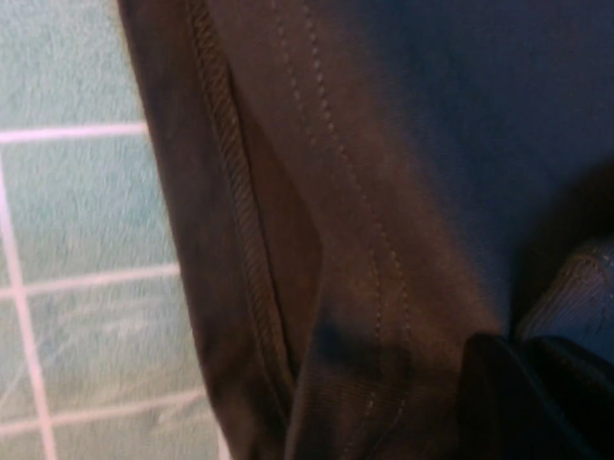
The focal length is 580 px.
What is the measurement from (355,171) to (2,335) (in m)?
0.101

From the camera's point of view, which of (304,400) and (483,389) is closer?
(483,389)

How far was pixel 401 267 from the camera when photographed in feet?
0.432

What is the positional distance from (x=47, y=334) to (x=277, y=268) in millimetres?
64

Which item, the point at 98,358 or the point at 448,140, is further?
the point at 98,358

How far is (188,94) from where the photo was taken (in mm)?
146

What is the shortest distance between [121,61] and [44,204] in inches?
1.59

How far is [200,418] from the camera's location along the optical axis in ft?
0.565

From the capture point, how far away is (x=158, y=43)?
5.58 inches

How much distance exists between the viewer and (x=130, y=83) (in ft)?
0.473

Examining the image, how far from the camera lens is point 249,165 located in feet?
0.497

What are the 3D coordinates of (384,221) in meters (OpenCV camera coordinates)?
(0.017, -0.002, 0.130)

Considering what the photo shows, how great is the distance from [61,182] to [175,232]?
3.1 centimetres

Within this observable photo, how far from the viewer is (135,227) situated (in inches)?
6.02

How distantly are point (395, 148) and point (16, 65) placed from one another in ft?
0.297

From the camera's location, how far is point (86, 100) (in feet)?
0.466

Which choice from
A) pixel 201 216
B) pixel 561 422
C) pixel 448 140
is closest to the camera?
pixel 561 422

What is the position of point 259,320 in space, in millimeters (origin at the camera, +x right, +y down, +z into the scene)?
(-13, 25, 162)

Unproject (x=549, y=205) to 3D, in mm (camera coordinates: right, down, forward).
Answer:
(61, -6, 148)

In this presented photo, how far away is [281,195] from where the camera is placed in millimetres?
153

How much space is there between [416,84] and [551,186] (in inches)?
1.89

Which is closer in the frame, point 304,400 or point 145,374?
point 304,400

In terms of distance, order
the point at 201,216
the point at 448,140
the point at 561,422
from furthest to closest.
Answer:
the point at 201,216
the point at 448,140
the point at 561,422
